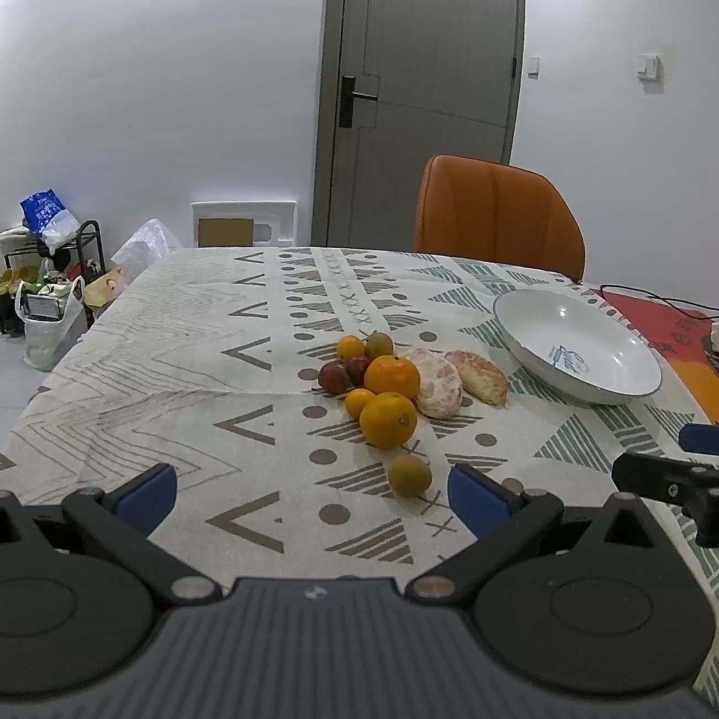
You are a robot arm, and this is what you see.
**How wide is the small green-brown fruit @ column 409, row 474, for grasping purposes? Roughly is fine.**
3 centimeters.

**Next, the distance between the empty white bowl @ column 529, row 315 and the small green-brown fruit @ column 409, row 474. Roughly is fine.**
30 centimeters.

**What's the depth to the rack @ column 93, row 234? Roughly is fine.**
159 centimeters.

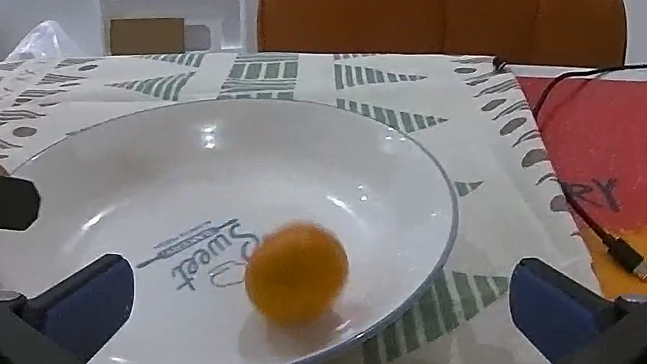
**How wide is the blurred orange fruit @ column 297, row 272, for grasping purposes? Roughly is fine.**
3 centimeters.

**What's the depth to the blurred orange fruit @ column 297, row 272? Roughly is fine.**
19 centimeters.

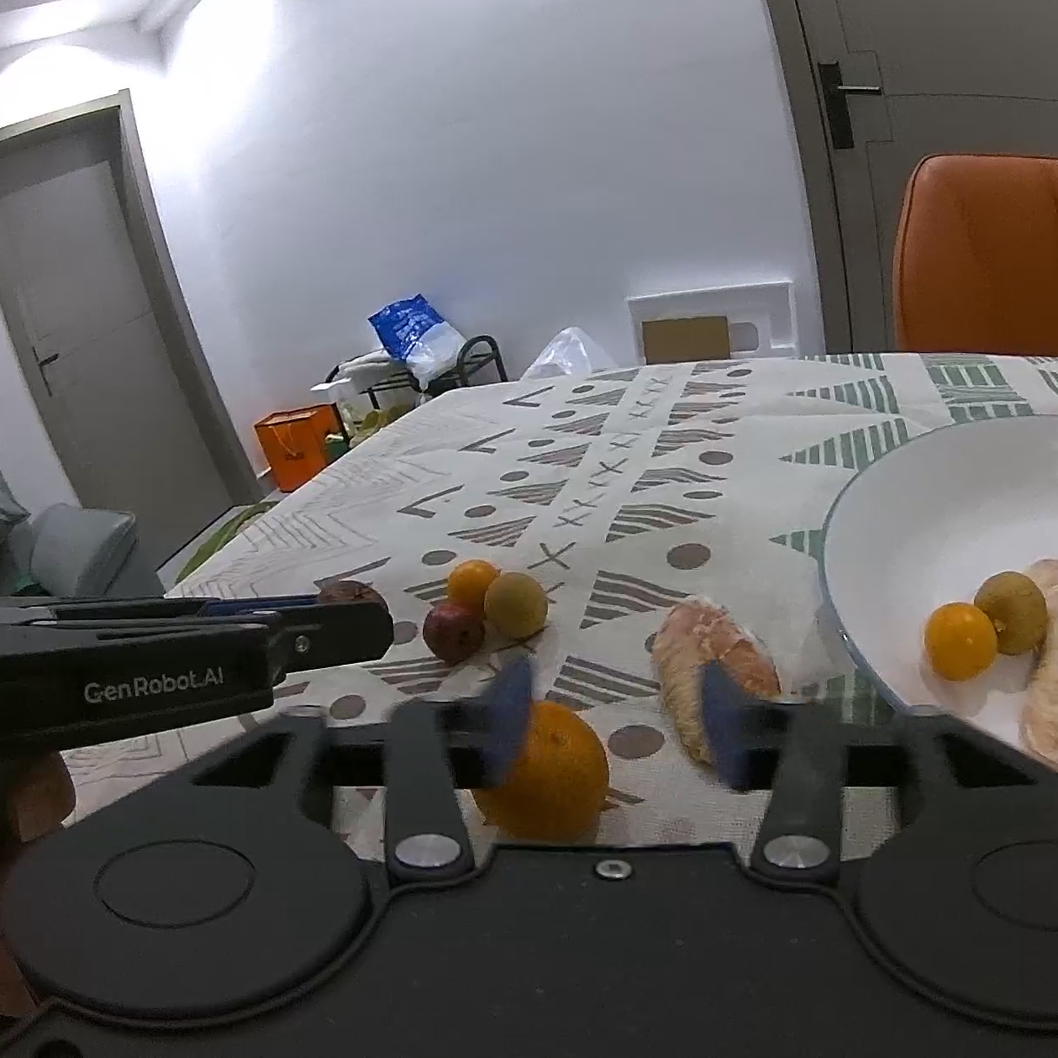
**What's the depth to the red fruit @ column 454, row 629? Roughly is fine.**
24 centimeters.

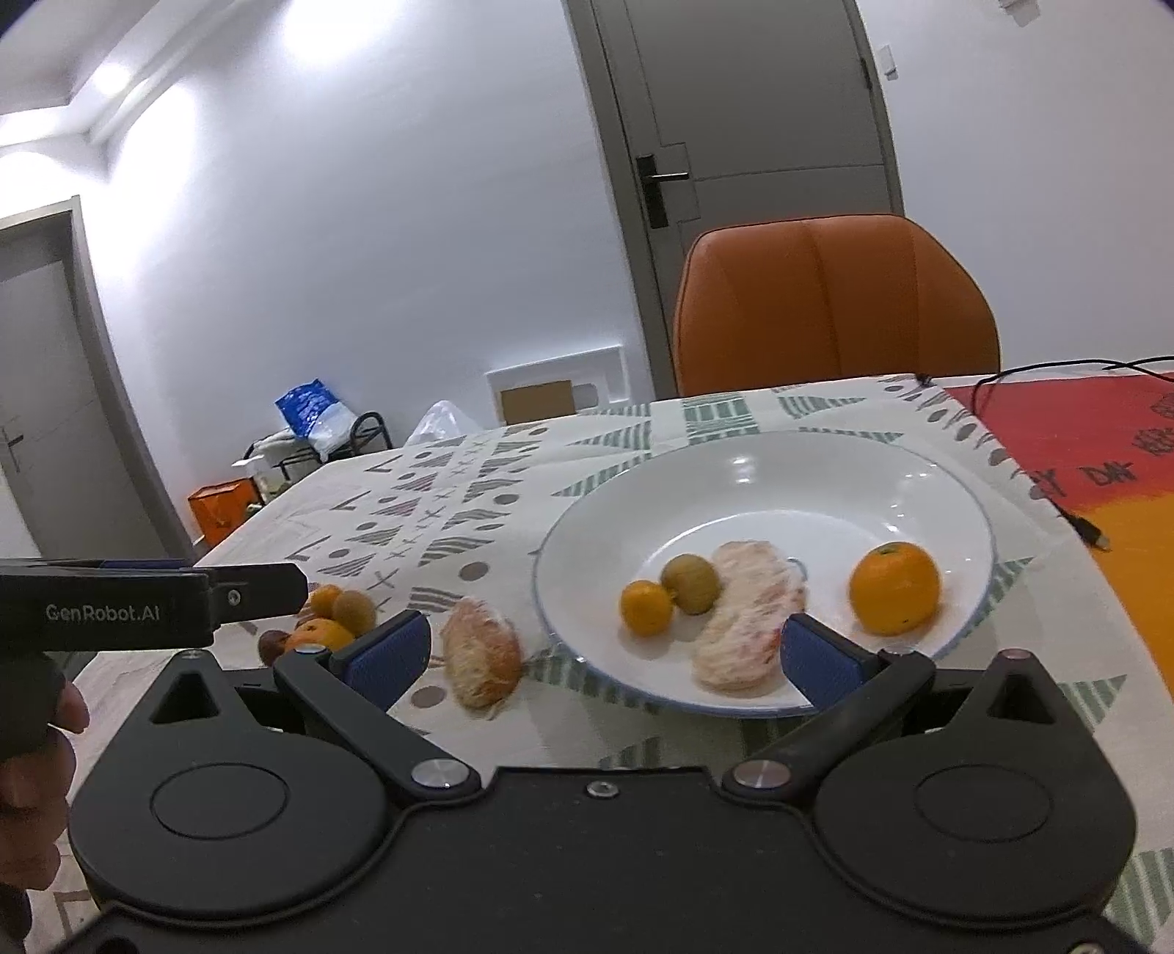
**What's the depth to the small green fruit @ column 690, row 583? Roughly is fine.**
23 centimeters.

